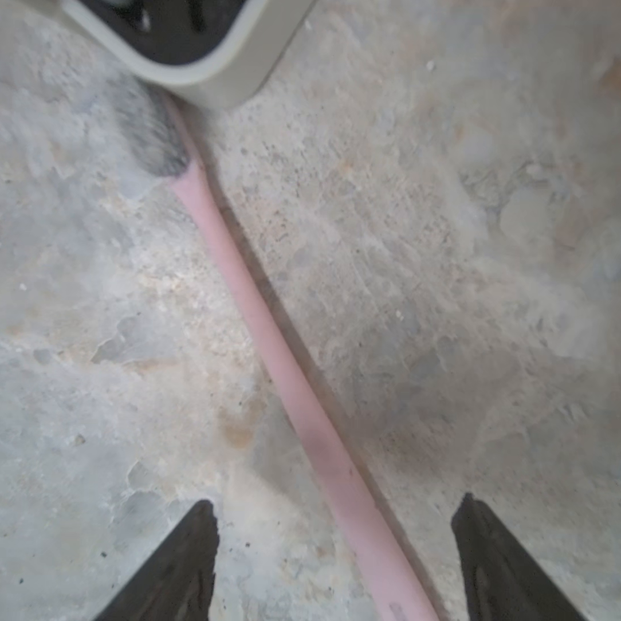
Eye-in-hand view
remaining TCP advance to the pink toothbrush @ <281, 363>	3 cm
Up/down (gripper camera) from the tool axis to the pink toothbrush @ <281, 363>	up
